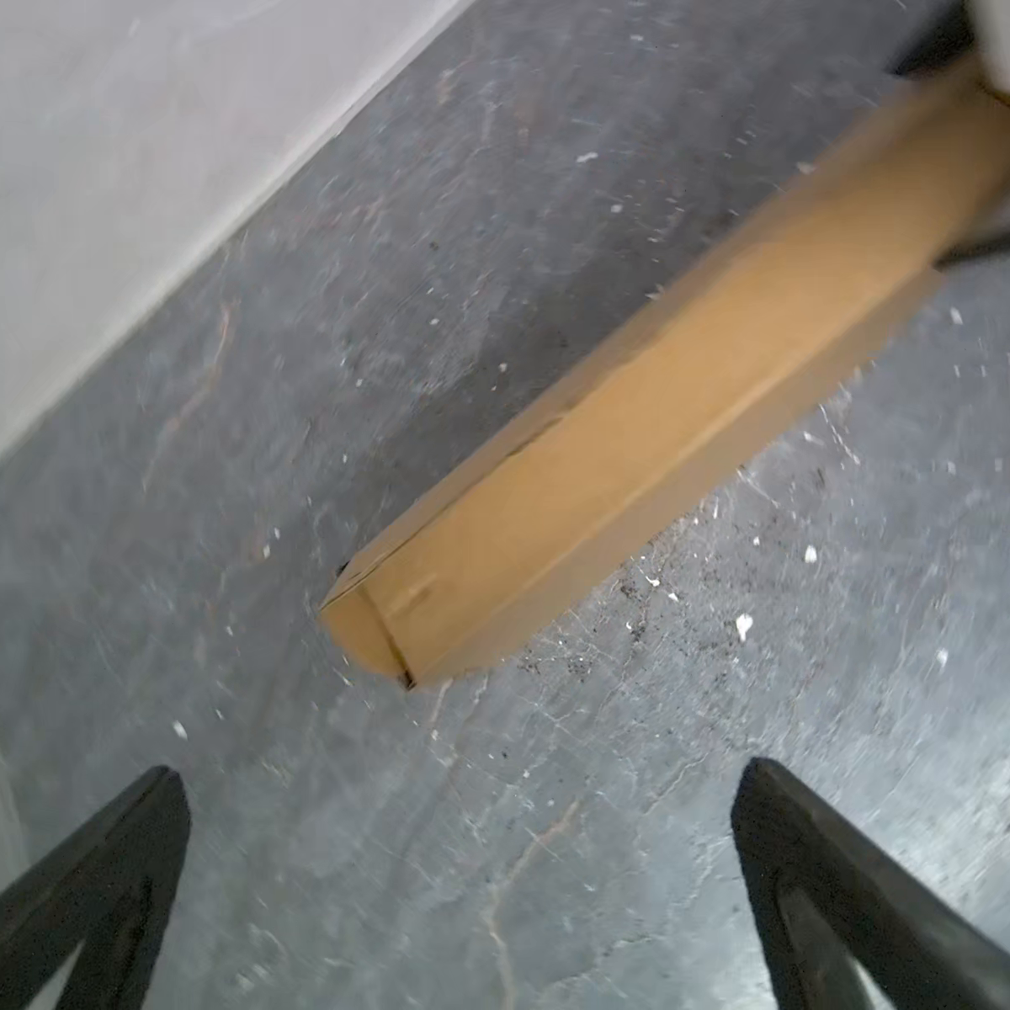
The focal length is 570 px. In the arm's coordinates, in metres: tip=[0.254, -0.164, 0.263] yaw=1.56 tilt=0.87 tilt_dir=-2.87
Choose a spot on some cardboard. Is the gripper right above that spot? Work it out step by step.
Cardboard: at (802, 292)
Going straight down, the gripper lands at: (595, 733)
Error right in the image ≈ 0.095 m
Error up in the image ≈ 0.133 m
Image right, in the arm's axes = (cos(yaw), sin(yaw)) = (cos(1.56), sin(1.56)) = (0.011, 1.000)
Image up, in the arm's axes = (-sin(yaw), cos(yaw)) = (-1.000, 0.011)
Move = error right × image right + error up × image up = 0.095 × (0.011, 1.000) + 0.133 × (-1.000, 0.011) = (-0.132, 0.096) m
Goal = tip + move = (0.254, -0.164) + (-0.132, 0.096) = (0.122, -0.068) m
Distance to move = √((-0.132)² + 0.096²) = 0.163 m
Lined up (within 0.02 m)? 0.163 ≥ 0.02, so no
